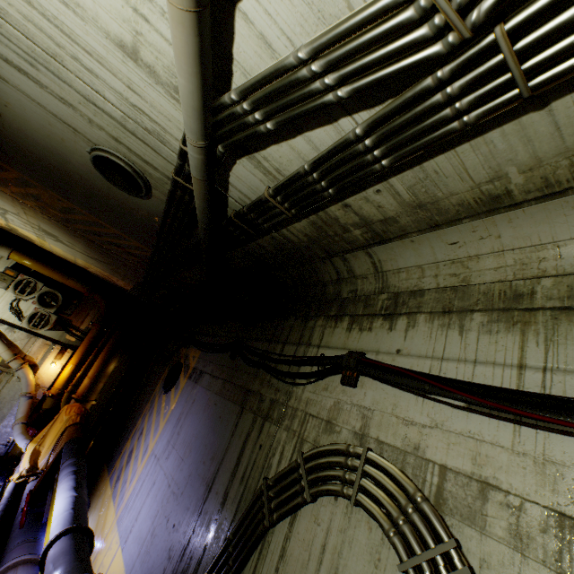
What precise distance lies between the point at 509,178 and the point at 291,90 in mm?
1693

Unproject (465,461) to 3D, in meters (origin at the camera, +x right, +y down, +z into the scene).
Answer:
(1.27, 1.25, 2.05)

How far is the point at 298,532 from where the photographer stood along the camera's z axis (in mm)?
2727

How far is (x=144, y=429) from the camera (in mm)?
7258

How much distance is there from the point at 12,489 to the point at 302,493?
10.4 m

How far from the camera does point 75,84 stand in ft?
9.45

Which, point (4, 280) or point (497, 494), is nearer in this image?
point (497, 494)

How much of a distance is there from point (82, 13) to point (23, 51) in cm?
112

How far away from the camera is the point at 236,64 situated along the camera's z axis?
2.10 m

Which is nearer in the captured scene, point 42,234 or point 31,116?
point 31,116

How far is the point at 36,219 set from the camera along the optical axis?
8.00 metres

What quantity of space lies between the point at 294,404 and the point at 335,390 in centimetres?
68

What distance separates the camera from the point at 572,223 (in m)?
2.14

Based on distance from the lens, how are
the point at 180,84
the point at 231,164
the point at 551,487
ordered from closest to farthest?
the point at 551,487 → the point at 180,84 → the point at 231,164

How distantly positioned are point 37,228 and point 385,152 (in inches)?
428

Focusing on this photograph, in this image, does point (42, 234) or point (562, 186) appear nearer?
point (562, 186)

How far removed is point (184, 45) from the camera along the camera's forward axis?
6.00 ft

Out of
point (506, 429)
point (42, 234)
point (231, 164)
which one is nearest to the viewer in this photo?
point (506, 429)

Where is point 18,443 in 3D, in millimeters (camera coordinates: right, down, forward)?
(-8884, 5176, 9492)

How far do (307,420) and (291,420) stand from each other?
0.29m

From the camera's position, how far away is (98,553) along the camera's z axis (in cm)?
564

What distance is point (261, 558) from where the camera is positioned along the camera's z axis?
288cm

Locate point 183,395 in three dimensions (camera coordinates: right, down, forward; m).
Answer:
(-2.34, 2.47, 6.49)
